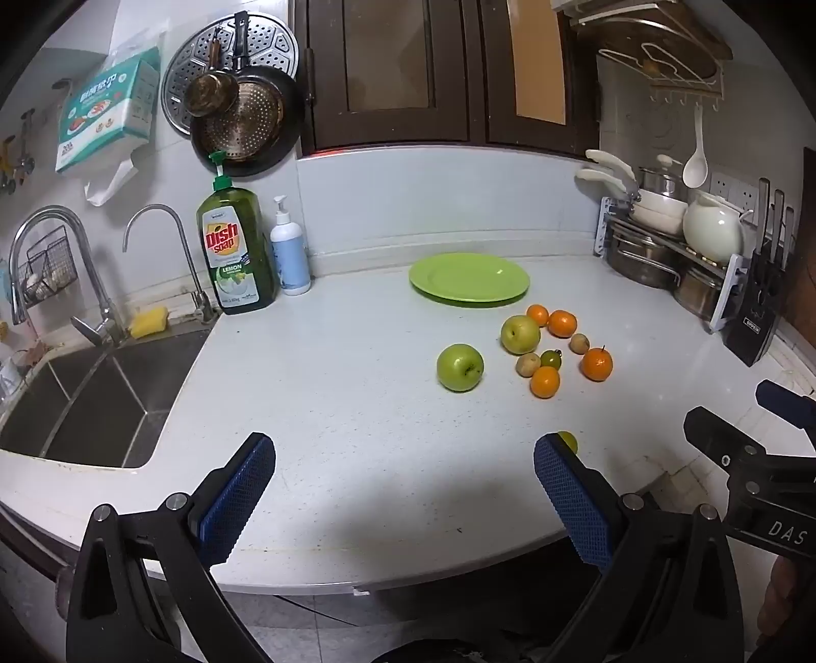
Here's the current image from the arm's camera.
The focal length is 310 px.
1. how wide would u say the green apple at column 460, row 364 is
50 millimetres
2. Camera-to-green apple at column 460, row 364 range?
313 millimetres
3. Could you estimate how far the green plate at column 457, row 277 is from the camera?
583 millimetres
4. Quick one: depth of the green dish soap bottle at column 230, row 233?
436 millimetres
